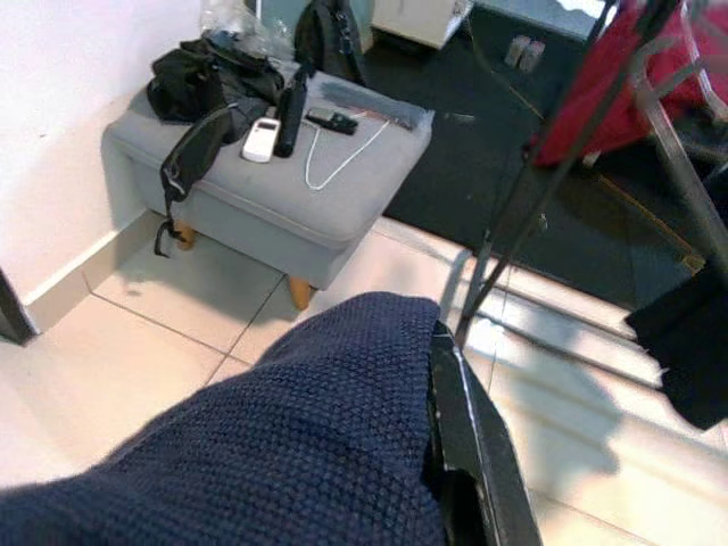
Q1. The white remote is how far from the camera?
A1. 92.3 cm

Q2. In the real world, how wide is the white remote?
A2. 5.6 cm

Q3. Could you work out the distance between the black bag and the white remote?
A3. 16.8 cm

Q4. How far off is the black bag from whoever took this picture?
A4. 87.4 cm

